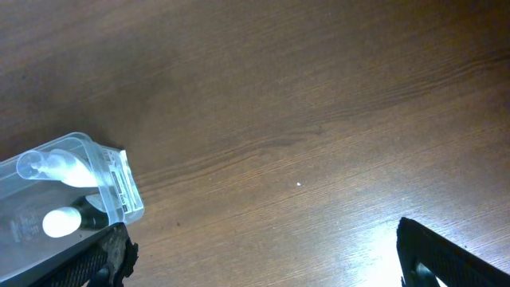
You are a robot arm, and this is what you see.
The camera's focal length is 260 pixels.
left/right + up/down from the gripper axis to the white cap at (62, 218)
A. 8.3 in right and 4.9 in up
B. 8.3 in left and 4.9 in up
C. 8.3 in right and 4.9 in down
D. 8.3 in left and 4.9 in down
D
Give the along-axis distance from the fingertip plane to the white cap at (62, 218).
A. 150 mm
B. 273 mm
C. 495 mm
A
